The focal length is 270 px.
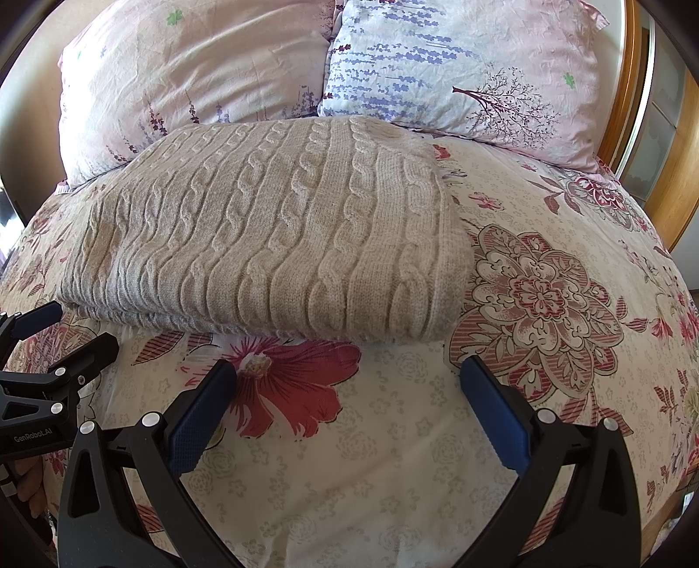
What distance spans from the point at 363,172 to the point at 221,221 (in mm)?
71

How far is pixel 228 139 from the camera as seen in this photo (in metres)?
0.155

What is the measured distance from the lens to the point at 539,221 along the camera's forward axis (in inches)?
7.02

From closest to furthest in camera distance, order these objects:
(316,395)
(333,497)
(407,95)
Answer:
(333,497), (316,395), (407,95)

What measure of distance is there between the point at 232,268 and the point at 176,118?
1.039 feet

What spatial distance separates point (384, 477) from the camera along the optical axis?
3.11 inches

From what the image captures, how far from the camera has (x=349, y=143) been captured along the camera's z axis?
145 millimetres

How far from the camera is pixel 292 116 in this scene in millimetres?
287

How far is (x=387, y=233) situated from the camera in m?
0.095

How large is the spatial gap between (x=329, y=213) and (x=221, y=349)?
80 millimetres

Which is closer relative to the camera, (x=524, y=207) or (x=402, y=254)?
(x=402, y=254)

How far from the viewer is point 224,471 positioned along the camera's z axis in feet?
0.259

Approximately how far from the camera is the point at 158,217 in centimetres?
11.5

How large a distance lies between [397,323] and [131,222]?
15.4 centimetres

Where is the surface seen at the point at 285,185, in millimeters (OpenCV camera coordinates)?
(-30, -47, 121)

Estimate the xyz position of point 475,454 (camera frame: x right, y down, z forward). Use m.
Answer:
(0.049, 0.066, 0.081)

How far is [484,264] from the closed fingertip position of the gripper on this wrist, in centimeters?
9.6

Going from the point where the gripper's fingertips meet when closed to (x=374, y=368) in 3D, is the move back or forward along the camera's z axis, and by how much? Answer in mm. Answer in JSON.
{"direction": "back", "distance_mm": 20}

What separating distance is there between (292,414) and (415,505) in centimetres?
6.0

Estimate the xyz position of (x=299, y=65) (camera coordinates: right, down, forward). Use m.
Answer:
(-0.060, -0.262, 0.241)

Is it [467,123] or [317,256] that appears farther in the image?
[467,123]

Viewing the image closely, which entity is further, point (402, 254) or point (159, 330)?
point (159, 330)

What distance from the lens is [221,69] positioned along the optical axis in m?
0.215

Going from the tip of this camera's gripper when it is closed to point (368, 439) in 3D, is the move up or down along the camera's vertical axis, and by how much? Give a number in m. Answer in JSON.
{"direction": "down", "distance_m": 0.023}

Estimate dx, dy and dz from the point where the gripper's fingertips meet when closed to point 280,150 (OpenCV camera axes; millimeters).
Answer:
(-40, -111, 6)

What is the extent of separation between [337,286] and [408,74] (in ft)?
0.896

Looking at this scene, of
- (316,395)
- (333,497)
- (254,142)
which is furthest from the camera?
(254,142)
